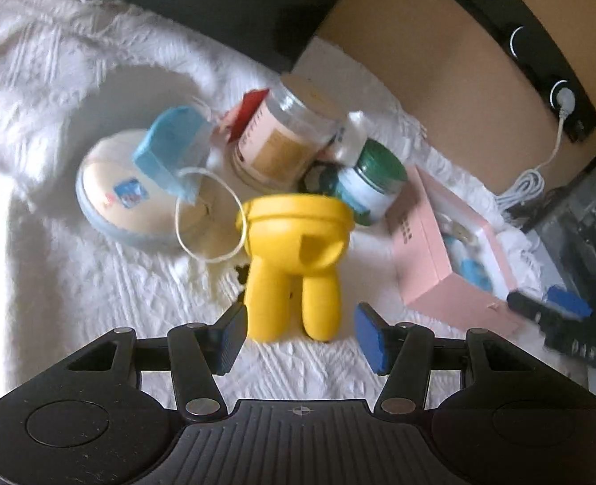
point column 303, row 136 range from camera	27.5 cm
point column 233, row 377 z-depth	19.2 cm
which farther point column 111, row 111 vs point column 190, row 47	point column 190, row 47
point column 512, row 329 distance from viewpoint	37.9 cm
sensor-to-point column 189, row 361 distance	7.8 cm
point column 190, row 47 → point column 111, row 111 length	16.5 cm
measured depth of point column 537, row 54	36.1 cm
